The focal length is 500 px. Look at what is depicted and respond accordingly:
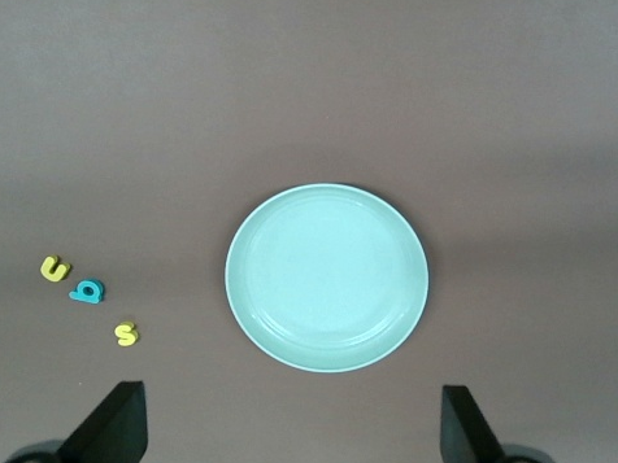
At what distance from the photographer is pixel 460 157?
472 mm

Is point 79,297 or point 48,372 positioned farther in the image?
point 48,372

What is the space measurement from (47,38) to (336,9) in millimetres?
274

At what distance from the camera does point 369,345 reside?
0.528 meters

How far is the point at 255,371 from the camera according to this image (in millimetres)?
561

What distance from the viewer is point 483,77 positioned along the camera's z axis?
17.66 inches

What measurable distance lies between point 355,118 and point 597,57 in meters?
0.226

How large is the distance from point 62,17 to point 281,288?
33.2cm

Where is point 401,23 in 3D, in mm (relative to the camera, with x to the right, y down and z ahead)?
(84, -187, 442)

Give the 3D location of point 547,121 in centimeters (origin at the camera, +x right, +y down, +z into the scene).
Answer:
(22.3, -10.3, 45.5)

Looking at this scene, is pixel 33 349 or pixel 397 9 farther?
pixel 33 349

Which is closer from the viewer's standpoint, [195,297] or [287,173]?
[287,173]

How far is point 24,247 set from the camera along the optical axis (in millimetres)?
541

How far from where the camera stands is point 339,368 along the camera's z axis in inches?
20.78

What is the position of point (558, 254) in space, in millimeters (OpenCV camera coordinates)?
(250, 23, 491)

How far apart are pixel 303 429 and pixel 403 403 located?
118 millimetres

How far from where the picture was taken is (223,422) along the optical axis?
1.916 feet

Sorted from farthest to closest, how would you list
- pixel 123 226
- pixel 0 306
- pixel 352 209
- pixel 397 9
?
pixel 0 306
pixel 123 226
pixel 352 209
pixel 397 9

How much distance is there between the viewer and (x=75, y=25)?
0.469 meters

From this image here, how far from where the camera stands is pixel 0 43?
48.0cm

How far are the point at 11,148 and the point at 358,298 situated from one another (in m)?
0.382

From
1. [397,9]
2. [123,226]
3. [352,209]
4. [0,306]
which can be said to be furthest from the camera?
[0,306]

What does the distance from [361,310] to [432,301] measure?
2.93 inches
